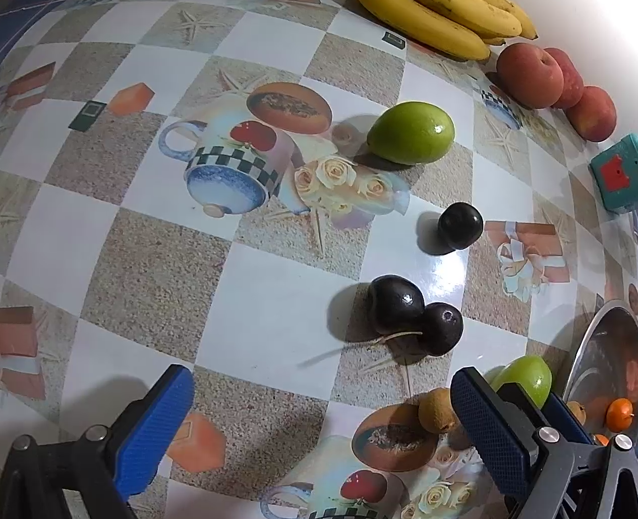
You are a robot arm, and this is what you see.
> The single plum at (460,224) — depth?
158 millimetres.
> Please tell me the depth of the gripped fruit at (523,377) as seen from the camera.
136 millimetres.
> what is distance of the surface at (345,421) to the camera
139 millimetres.
> how far away is the surface at (498,505) from the camera in this shot
142 millimetres.
> Please report the distance between the lens and the surface at (388,131).
158 millimetres.
> How far is the surface at (114,324) away from the gripped fruit at (523,377)?
217 millimetres.
> the surface at (242,41) further from lens than the surface at (114,324)
Return a boolean.
True
